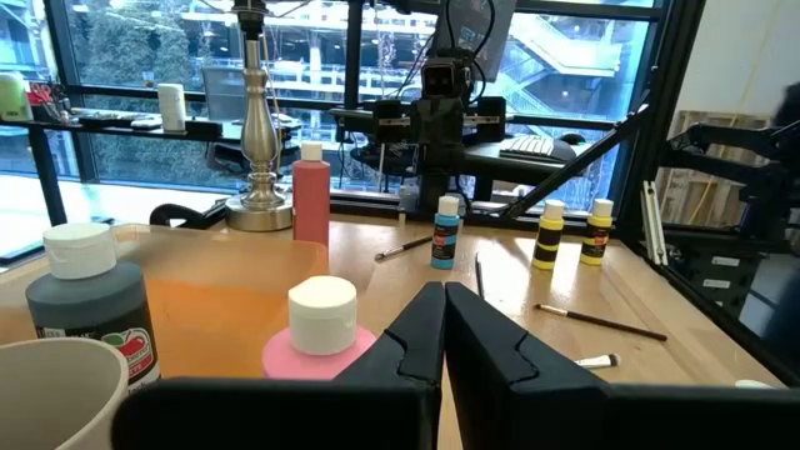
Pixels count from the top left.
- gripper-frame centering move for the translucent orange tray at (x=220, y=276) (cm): 23.2 to the left and 16.4 down
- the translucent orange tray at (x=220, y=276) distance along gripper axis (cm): 33.9
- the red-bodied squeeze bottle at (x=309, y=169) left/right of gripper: left
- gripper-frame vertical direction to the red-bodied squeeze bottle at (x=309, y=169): down
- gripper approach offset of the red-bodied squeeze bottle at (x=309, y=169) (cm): 39.6
